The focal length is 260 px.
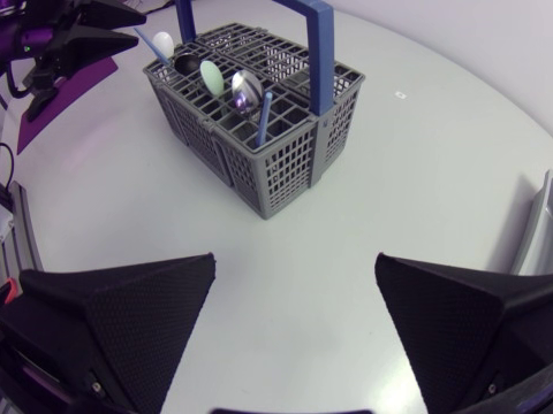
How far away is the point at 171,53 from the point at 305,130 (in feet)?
0.673

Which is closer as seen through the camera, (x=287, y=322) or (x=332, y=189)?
(x=287, y=322)

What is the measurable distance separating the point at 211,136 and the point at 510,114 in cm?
59.6

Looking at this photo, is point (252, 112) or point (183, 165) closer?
point (252, 112)

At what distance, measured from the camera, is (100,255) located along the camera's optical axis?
0.913 ft

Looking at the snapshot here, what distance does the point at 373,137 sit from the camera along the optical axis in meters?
0.340

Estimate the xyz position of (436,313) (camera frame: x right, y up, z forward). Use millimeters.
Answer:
(44, -31, 59)

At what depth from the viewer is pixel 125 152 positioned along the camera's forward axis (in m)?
0.354

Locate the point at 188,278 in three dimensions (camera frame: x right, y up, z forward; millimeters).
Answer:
(-29, -24, 80)

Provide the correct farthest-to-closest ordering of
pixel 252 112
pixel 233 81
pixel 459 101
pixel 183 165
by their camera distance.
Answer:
pixel 459 101 → pixel 183 165 → pixel 252 112 → pixel 233 81

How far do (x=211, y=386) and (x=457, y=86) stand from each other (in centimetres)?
64.0

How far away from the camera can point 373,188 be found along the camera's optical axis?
0.303 metres

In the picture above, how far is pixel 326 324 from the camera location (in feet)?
0.772

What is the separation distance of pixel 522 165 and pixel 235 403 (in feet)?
1.823

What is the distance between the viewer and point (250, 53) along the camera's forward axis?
0.845ft

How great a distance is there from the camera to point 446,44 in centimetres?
44.3

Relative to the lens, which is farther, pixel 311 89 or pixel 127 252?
pixel 127 252

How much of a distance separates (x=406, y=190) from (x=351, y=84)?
15.5 cm

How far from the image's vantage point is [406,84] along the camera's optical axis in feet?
1.308

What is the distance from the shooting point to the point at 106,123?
0.393 metres

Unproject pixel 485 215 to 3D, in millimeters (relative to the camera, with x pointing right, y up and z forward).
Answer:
(281, -16, 273)

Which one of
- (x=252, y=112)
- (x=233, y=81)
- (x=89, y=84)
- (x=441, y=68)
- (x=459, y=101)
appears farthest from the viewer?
(x=89, y=84)

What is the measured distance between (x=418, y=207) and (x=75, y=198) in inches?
19.29
